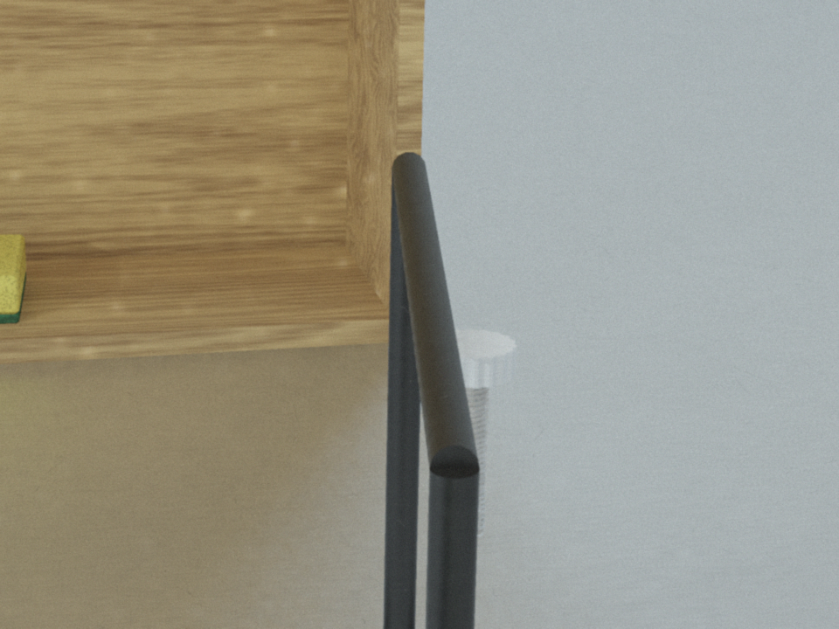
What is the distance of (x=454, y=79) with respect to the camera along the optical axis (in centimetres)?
210.9

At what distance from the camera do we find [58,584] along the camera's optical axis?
109.9cm

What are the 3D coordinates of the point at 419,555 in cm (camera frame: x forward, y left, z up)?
(113.9, 0.0, -11.8)

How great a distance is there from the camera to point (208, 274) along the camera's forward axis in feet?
4.932

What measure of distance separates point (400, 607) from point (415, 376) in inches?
4.12

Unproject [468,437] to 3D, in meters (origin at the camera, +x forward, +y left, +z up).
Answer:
(0.643, -0.013, -0.034)

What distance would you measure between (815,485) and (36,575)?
1.362ft

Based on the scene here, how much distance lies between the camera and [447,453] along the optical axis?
634mm

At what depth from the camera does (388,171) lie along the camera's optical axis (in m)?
1.420

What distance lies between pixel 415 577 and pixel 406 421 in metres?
0.073

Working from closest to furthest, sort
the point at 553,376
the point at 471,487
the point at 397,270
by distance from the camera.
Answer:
1. the point at 471,487
2. the point at 397,270
3. the point at 553,376

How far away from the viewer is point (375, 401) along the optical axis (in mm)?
1336

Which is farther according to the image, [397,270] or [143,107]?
[143,107]

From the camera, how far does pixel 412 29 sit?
1.370 m

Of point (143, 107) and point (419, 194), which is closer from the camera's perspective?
point (419, 194)

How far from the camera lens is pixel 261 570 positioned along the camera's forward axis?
1.119 metres

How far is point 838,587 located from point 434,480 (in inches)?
20.82

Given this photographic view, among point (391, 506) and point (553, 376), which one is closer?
point (391, 506)

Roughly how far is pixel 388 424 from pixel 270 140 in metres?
0.600

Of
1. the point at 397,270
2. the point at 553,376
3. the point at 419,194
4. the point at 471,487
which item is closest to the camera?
the point at 471,487

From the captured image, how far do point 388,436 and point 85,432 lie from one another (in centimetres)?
36.2

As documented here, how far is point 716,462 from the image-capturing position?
1.260 m

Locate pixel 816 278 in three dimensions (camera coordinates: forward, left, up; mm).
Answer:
(1574, -270, 25)
